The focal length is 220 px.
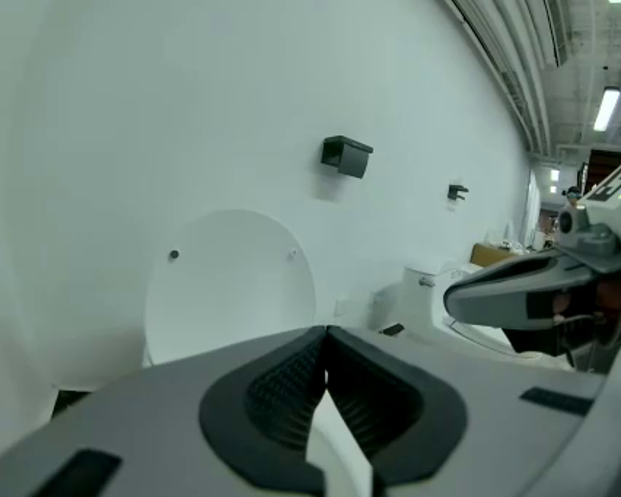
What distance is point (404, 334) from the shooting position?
1171 mm

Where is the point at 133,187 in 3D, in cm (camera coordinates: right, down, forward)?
(-51.1, -16.1, 52.5)

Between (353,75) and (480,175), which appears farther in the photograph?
(480,175)

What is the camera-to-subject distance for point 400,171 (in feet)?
3.446

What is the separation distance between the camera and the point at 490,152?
1717 mm

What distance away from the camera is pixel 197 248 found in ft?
1.346

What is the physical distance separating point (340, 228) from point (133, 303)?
0.827 meters

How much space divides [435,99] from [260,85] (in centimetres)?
111.8

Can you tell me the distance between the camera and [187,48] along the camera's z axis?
0.454 m

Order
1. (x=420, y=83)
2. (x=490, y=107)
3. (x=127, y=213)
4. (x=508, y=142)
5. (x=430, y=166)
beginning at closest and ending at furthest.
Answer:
(x=127, y=213)
(x=420, y=83)
(x=430, y=166)
(x=490, y=107)
(x=508, y=142)

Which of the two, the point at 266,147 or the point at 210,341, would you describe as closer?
the point at 210,341

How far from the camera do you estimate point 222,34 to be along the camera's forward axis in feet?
1.578

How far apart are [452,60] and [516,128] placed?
242.9cm

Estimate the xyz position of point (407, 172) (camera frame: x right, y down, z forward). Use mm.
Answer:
(528, -408, 1081)

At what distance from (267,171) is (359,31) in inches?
30.91

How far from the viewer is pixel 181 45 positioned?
1.453ft

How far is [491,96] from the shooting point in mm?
1536

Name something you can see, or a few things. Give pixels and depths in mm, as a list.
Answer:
- lid (232, 279): 456 mm
